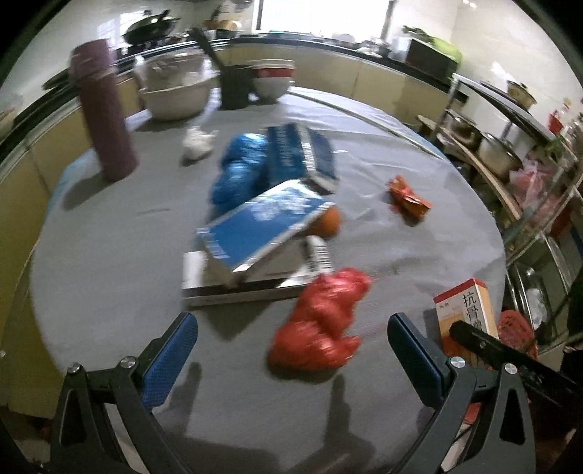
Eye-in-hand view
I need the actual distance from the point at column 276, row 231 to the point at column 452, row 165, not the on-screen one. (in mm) That's roughly 541mm.
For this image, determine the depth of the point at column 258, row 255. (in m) Looks like 0.124m.
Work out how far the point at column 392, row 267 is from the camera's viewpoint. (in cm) Maybe 21.7cm.
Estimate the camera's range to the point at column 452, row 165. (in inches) 16.7in from the camera.
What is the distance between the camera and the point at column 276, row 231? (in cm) The depth is 13.6cm.
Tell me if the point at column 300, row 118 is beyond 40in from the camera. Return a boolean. false
